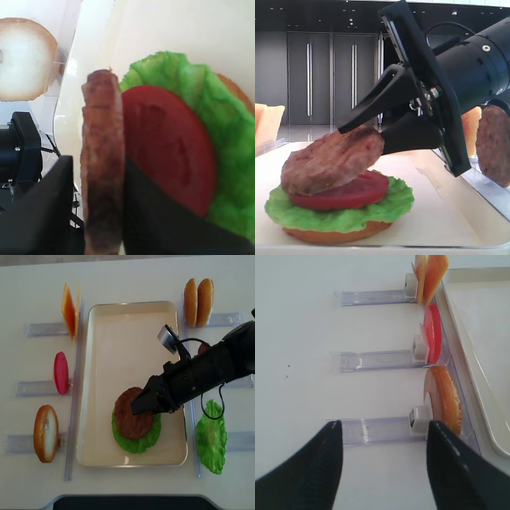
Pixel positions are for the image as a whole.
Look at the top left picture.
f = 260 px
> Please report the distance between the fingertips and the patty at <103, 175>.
2.4 centimeters
